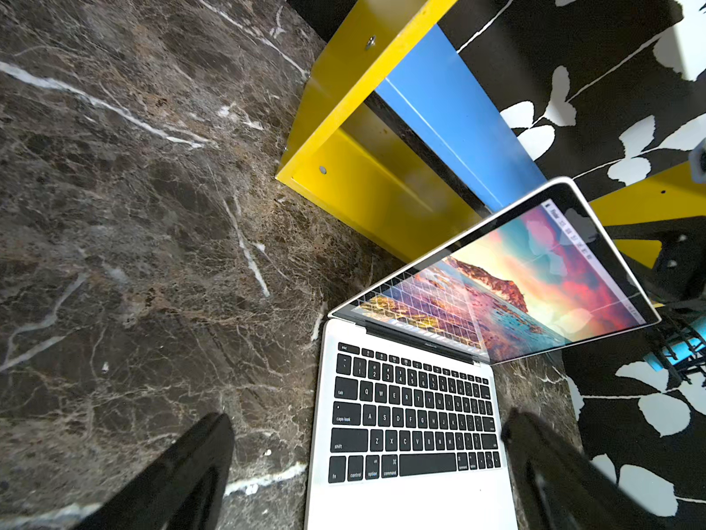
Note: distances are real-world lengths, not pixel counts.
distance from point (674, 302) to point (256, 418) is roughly 331 mm
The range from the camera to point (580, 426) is 688 mm.
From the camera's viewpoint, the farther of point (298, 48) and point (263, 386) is point (298, 48).
